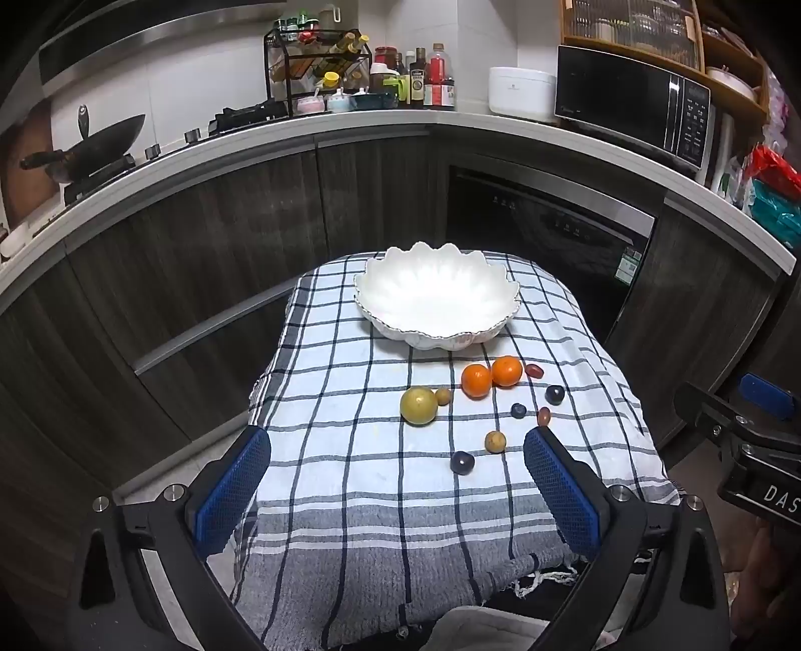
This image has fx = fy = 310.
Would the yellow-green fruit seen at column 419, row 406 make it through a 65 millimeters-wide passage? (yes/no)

yes

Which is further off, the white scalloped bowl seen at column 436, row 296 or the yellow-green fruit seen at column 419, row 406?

the white scalloped bowl

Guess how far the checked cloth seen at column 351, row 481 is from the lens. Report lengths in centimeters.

roughly 32.2 centimeters

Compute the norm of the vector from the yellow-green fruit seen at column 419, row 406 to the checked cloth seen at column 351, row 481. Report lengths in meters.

roughly 0.122 meters

